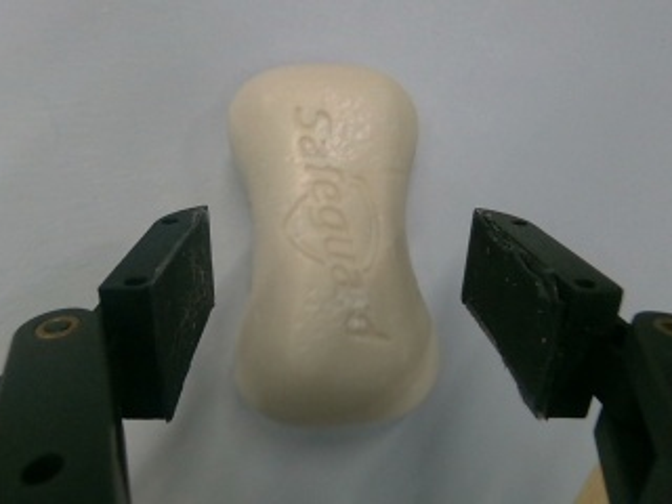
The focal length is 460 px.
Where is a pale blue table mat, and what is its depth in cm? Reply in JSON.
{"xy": [24, 127], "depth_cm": 13.5}
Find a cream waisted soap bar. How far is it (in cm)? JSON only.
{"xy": [334, 246], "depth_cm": 10.7}
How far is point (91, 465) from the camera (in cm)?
4.9
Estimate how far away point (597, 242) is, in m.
0.151
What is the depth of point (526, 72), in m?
0.159
